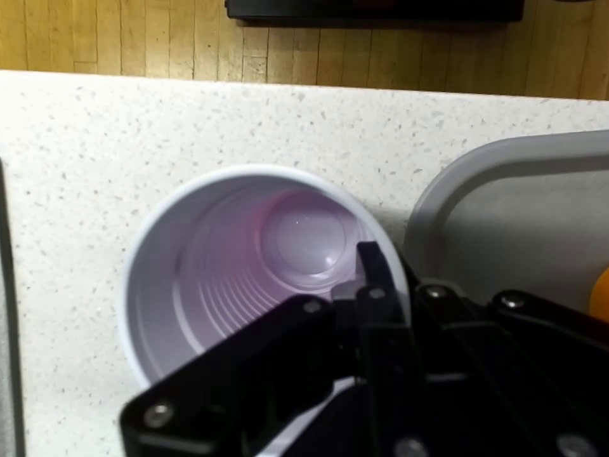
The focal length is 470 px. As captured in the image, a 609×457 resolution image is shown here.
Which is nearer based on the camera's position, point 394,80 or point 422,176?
point 422,176

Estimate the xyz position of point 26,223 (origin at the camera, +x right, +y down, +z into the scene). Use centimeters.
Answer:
(-15.9, -0.3, 26.3)

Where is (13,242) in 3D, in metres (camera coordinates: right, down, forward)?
(-0.168, 0.008, 0.265)

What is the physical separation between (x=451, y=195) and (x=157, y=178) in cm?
15.7

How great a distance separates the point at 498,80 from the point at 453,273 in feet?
3.067

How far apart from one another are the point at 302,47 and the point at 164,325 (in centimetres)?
100.4

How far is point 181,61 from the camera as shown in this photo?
3.568ft

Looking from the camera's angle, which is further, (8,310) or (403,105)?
(8,310)

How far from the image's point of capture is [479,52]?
1038 millimetres

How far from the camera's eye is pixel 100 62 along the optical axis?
110.1 centimetres

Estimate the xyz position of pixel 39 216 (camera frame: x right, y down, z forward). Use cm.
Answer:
(-15.1, -0.7, 26.2)

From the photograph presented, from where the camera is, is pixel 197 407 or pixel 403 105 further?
pixel 403 105

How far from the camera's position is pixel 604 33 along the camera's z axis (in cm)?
101.7

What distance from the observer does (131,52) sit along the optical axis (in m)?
1.091

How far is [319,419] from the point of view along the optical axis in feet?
0.289

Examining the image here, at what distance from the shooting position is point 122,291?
0.149 meters

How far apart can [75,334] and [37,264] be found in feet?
0.153

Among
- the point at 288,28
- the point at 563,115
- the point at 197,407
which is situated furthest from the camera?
the point at 288,28

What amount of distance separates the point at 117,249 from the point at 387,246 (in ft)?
0.564

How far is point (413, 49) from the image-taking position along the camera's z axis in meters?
1.045

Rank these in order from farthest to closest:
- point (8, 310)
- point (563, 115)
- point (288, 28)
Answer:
point (288, 28) > point (8, 310) > point (563, 115)

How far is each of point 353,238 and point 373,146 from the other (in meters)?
0.050

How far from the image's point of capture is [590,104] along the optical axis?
24.3cm
